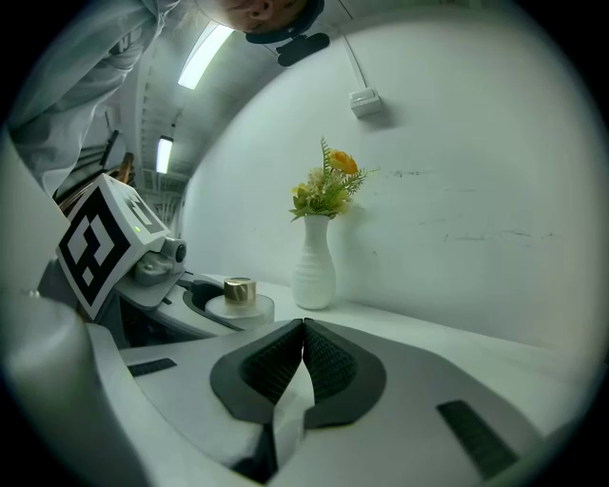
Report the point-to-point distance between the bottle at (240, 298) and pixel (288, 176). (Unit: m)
0.499 m.

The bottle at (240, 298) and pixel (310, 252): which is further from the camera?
Pixel (310, 252).

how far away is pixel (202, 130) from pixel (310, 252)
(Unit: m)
2.629 m.

